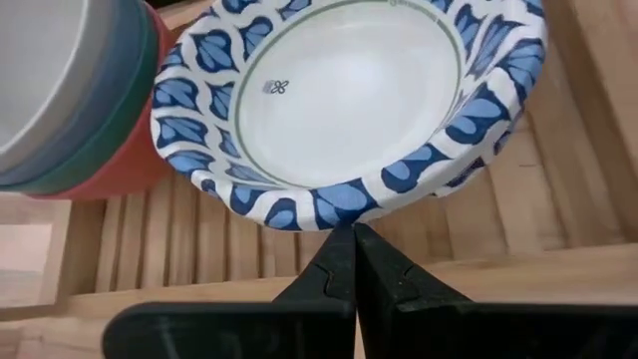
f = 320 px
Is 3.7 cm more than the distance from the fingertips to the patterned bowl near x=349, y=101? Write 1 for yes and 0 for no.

0

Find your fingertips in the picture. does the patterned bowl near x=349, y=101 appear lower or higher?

higher

